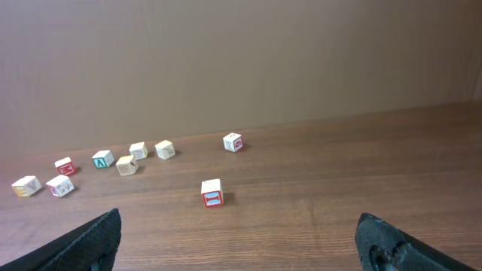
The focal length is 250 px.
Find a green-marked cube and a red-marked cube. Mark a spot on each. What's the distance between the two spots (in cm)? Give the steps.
Green-marked cube: at (102, 159), depth ≈ 55.0 cm
Red-marked cube: at (212, 188), depth ≈ 38.2 cm
Offset in the image plane ≈ 26.8 cm
Depth offset = 55.0 - 38.2 = 16.8 cm
Total distance = sqrt(offset in the image plane^2 + depth offset^2) = sqrt(26.8^2 + 16.8^2) = 31.6 cm
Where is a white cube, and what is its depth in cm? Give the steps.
Pixel: (27, 185)
Edge pixels: (21, 178), (32, 194)
Size in pixels = sqrt((32 - 21)^2 + (194 - 178)^2) = 19 px
Real size ≈ 3.8 cm
Depth = focal length * real size / size in pixels = 250 * 3.8 / 19 = 50.0 cm
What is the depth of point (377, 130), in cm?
52.7
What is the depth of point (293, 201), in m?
0.369
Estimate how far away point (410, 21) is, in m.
0.526
